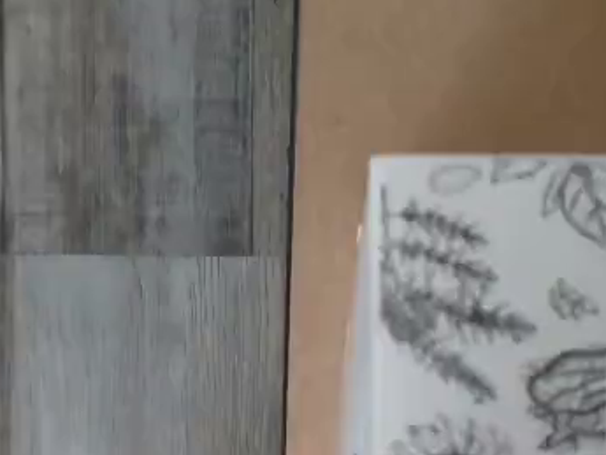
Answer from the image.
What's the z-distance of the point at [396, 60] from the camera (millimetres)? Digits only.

295

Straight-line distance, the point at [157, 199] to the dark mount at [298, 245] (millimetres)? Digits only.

not in the image

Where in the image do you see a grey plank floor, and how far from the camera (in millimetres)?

[37, 222], 371 millimeters

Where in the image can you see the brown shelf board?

[512, 27]

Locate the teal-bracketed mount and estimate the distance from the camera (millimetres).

not found

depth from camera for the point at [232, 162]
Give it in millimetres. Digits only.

370

